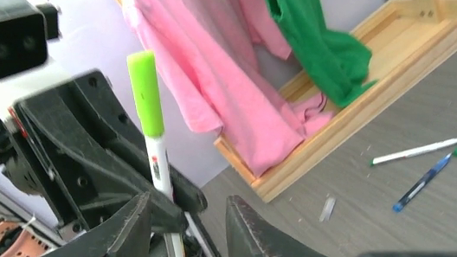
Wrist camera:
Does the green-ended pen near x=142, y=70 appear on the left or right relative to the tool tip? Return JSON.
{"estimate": "left"}
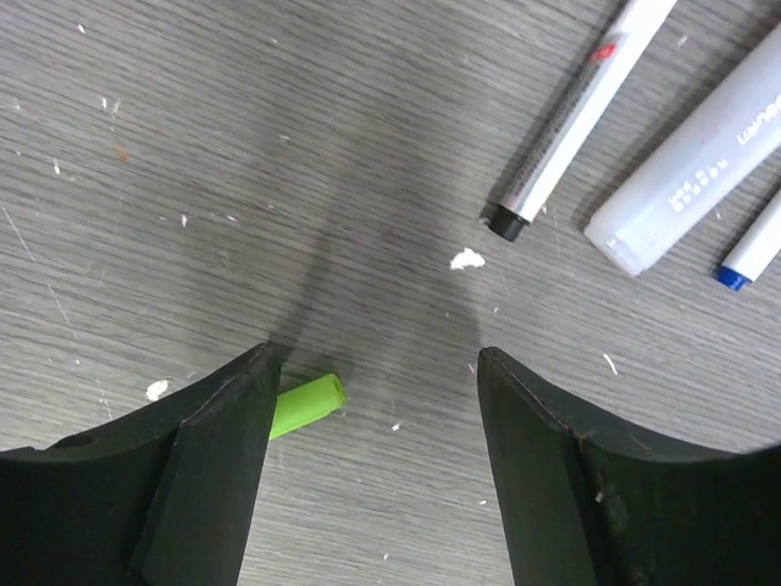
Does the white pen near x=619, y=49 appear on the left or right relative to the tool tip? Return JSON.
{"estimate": "right"}
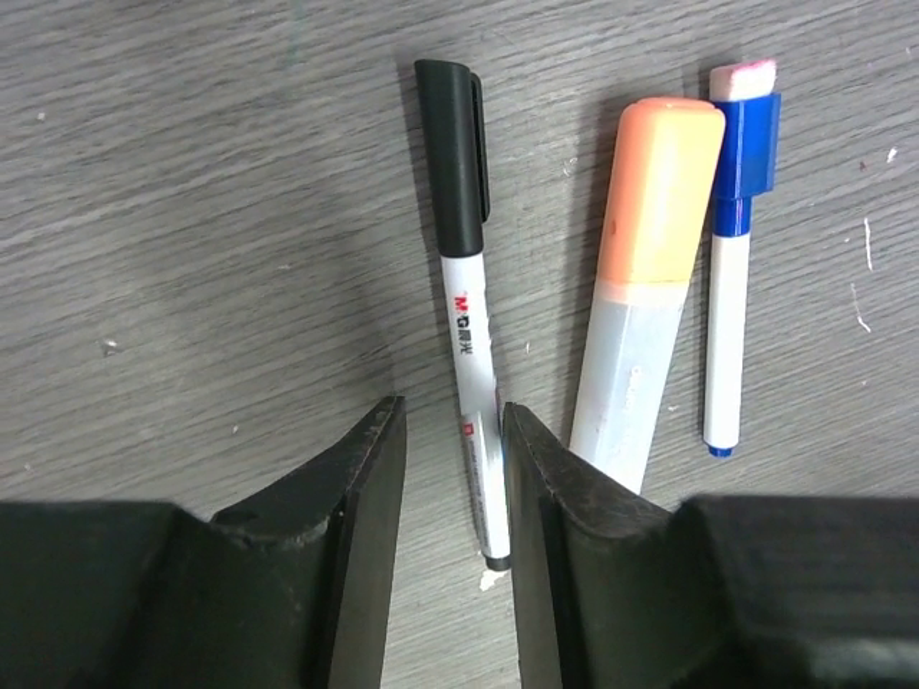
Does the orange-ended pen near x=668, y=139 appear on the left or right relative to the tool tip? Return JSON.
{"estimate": "right"}
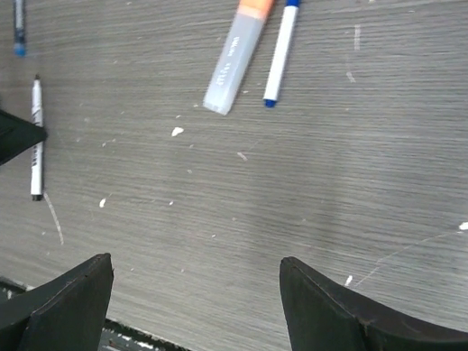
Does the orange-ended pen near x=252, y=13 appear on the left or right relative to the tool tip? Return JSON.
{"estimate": "right"}
